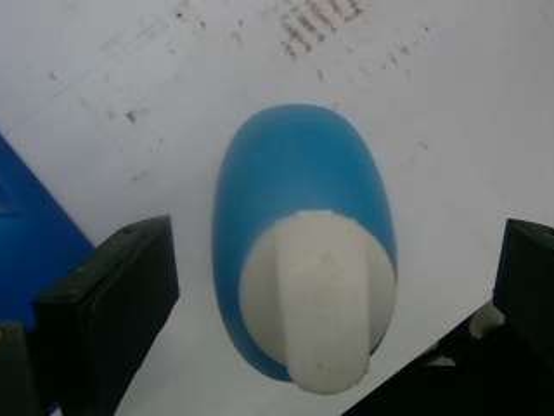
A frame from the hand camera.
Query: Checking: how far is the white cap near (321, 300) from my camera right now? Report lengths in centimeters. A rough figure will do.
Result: 7 cm
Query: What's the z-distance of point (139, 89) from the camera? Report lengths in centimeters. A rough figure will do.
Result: 26 cm
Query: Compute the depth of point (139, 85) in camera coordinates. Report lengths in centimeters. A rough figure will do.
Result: 26 cm
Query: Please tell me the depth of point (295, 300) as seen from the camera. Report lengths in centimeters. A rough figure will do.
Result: 7 cm
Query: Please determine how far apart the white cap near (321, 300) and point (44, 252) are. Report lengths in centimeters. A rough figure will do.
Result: 19 cm
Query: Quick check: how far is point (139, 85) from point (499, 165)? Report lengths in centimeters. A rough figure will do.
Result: 26 cm
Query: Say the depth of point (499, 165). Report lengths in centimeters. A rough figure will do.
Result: 27 cm
